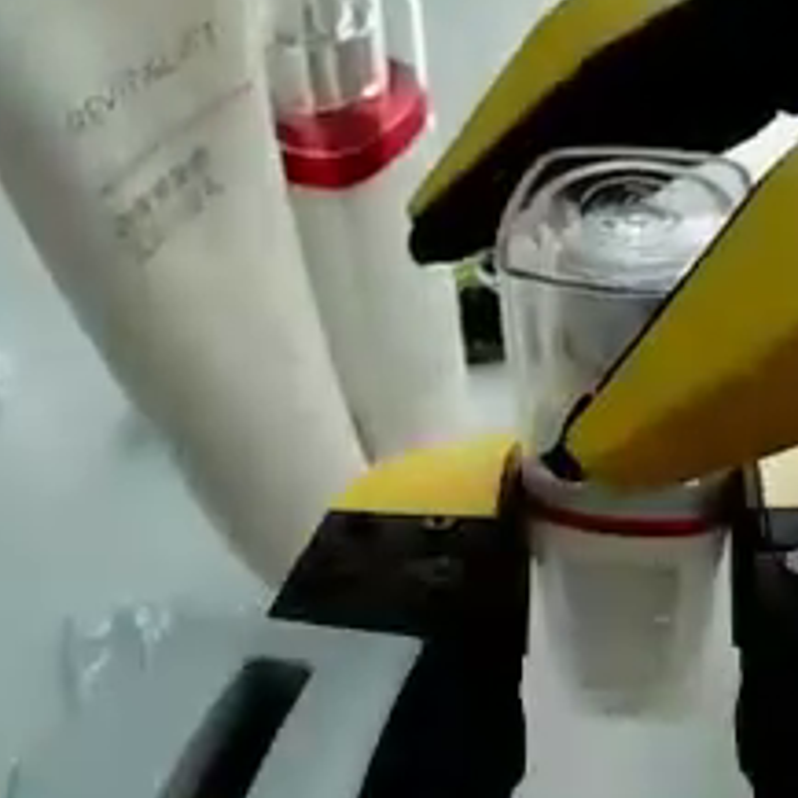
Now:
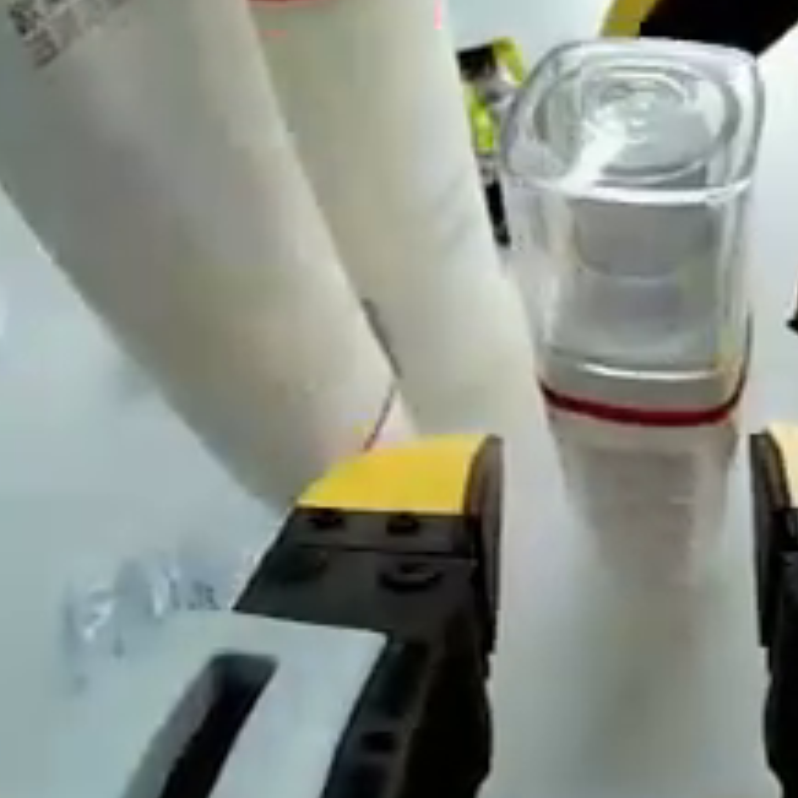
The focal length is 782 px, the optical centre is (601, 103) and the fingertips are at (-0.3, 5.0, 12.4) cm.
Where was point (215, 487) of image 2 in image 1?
[211, 552]
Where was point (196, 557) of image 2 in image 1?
[188, 609]
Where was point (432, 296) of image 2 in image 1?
[410, 422]
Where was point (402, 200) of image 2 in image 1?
[392, 344]
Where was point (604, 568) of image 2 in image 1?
[588, 691]
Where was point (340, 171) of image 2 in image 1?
[345, 321]
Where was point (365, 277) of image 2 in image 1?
[357, 403]
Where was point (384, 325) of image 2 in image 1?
[368, 441]
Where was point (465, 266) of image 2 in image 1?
[439, 402]
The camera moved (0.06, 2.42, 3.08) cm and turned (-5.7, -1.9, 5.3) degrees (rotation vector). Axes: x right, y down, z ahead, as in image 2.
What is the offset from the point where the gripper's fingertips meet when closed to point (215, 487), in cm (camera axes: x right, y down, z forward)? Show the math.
Match in image 1: (211, 552)
Lens distortion: too large to triangulate
Estimated depth ~ 16.5 cm
Right of the camera ~ -9.9 cm
Down from the camera ~ 9.8 cm
From the fingertips = (right, down, depth) - fingertips = (-9.9, 9.8, 16.5) - (-0.3, 5.0, 12.4) = (-9.6, 4.8, 4.1) cm
Is that point where the fingertips would close? no
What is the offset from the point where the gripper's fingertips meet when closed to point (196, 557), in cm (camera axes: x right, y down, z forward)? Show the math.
Match in image 1: (188, 609)
Lens distortion: too large to triangulate
Estimated depth ~ 14.8 cm
Right of the camera ~ -9.9 cm
Down from the camera ~ 11.1 cm
From the fingertips = (right, down, depth) - fingertips = (-9.9, 11.1, 14.8) - (-0.3, 5.0, 12.4) = (-9.6, 6.1, 2.4) cm
Is that point where the fingertips would close? no
